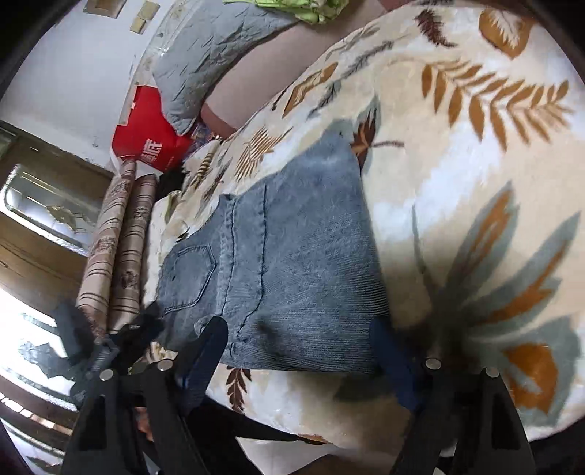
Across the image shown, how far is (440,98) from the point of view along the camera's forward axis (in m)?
0.110

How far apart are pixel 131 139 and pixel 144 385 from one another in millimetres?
920

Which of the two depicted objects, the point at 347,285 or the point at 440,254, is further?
the point at 347,285

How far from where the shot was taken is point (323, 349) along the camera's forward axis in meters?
0.127

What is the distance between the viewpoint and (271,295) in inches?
6.87

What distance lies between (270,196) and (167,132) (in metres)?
0.764

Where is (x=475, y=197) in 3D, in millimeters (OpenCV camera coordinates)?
(92, -30, 85)

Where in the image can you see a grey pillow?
(216, 51)

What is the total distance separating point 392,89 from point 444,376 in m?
0.219

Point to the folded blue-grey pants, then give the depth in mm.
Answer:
(293, 263), 170 mm

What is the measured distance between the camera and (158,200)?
786 mm

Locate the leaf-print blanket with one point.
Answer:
(475, 190)

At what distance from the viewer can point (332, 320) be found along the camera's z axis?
12.9 centimetres

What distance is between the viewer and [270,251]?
0.197 m

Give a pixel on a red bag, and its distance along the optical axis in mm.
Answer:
[150,139], 639 mm

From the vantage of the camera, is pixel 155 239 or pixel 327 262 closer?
pixel 327 262

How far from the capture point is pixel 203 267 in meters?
0.296

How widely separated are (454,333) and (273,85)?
0.697 metres

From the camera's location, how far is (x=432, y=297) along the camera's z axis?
0.093m

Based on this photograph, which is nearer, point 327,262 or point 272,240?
point 327,262

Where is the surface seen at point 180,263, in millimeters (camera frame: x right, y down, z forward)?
(-199, 13, 352)
